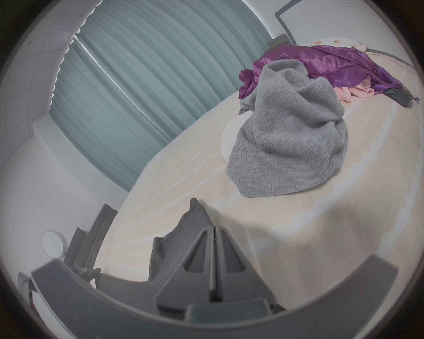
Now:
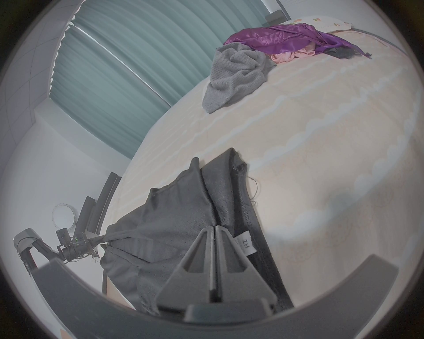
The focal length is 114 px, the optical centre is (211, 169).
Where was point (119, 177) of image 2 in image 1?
[114, 211]
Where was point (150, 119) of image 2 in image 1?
[149, 152]
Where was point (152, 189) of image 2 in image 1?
moved
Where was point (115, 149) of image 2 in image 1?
[112, 180]
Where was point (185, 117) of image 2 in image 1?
[191, 175]
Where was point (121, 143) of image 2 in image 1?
[117, 174]
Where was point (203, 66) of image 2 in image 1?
[206, 98]
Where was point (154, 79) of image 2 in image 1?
[154, 110]
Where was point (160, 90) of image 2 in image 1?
[160, 122]
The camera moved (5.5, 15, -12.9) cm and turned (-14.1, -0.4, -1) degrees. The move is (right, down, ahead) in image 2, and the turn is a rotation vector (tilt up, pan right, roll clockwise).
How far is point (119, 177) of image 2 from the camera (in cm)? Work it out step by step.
Match in image 1: (114, 211)
Lens distortion: too large to triangulate
Depth by eye ~ 189.9 cm
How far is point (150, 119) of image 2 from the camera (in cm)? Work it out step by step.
Match in image 1: (149, 152)
Lens distortion: too large to triangulate
Depth by eye ~ 153.6 cm
